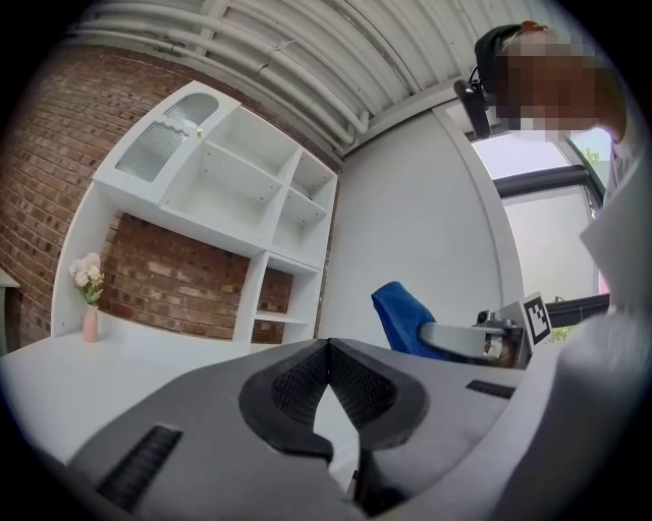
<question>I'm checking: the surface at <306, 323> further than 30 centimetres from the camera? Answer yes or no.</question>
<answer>yes</answer>
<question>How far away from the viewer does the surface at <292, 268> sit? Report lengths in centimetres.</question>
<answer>Approximately 73.2 centimetres.</answer>
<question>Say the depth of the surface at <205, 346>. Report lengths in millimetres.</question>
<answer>Depth: 529 millimetres.</answer>
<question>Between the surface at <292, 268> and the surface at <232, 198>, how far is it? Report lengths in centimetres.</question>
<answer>49.9 centimetres or so.</answer>
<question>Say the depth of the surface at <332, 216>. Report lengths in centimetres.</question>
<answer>Estimated at 138.9 centimetres.</answer>
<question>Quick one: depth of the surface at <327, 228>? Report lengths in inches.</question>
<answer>32.9 inches from the camera.</answer>
